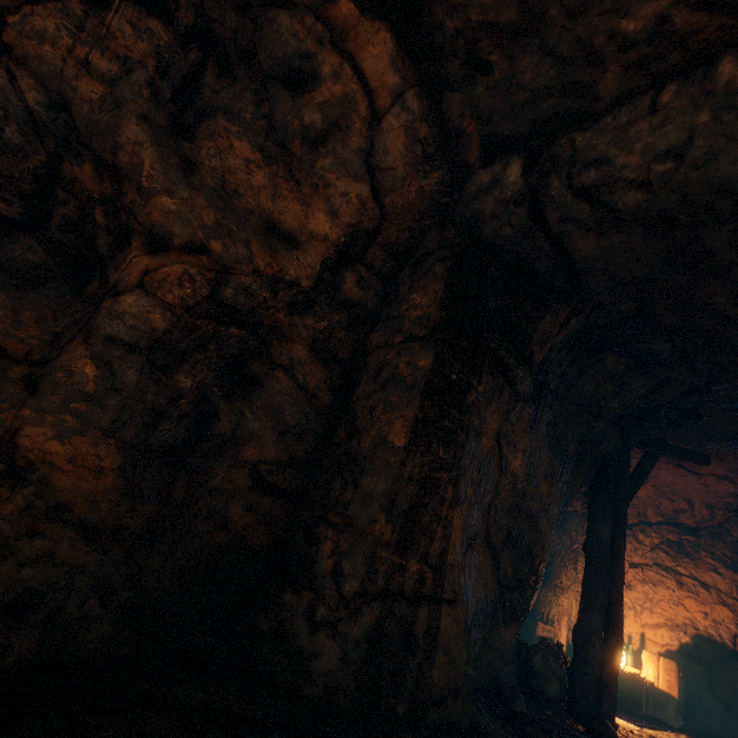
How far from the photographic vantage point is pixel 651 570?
9114mm

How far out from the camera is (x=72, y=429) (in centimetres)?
242

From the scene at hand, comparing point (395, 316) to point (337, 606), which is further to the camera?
point (395, 316)

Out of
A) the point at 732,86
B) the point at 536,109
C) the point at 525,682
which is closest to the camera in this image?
the point at 732,86

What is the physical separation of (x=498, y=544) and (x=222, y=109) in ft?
18.7

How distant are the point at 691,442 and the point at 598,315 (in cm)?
397

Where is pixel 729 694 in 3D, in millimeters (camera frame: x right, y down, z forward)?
(7058, 6382, 7454)

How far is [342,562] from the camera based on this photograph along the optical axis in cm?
303

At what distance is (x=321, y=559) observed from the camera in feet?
10.1

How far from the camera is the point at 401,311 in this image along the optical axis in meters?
4.16

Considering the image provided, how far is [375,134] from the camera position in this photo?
364 cm

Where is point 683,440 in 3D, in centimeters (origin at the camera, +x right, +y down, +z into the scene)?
(563, 127, 678)

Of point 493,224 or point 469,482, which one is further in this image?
point 493,224

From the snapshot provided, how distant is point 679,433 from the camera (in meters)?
6.64

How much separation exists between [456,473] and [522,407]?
1681 millimetres

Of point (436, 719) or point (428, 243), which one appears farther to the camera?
point (428, 243)

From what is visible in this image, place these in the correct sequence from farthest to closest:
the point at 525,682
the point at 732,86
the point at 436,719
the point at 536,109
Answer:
the point at 525,682 > the point at 536,109 > the point at 732,86 > the point at 436,719

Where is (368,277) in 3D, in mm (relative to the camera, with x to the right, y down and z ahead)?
(-6, -1074, 4419)

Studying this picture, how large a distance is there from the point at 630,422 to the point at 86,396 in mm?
7157

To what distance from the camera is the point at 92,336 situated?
2678 mm

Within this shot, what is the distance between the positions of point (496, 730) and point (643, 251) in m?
4.65

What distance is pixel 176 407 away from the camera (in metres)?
3.17

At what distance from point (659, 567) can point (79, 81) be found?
1311 centimetres
